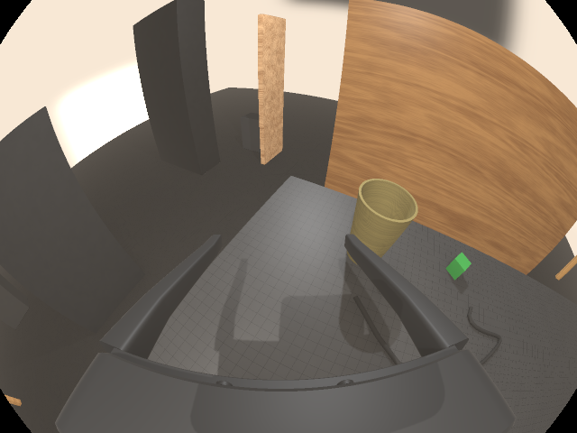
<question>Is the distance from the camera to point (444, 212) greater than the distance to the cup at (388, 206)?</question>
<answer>yep</answer>
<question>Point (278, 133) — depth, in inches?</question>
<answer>About 77.8 in.</answer>
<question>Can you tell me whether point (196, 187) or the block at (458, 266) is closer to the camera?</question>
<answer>The block at (458, 266) is closer.</answer>
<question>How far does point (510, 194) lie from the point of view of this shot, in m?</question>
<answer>Around 0.401 m.</answer>
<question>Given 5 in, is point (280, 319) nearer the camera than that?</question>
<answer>nope</answer>
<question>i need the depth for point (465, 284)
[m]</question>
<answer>Roughly 0.238 m from the viewpoint.</answer>
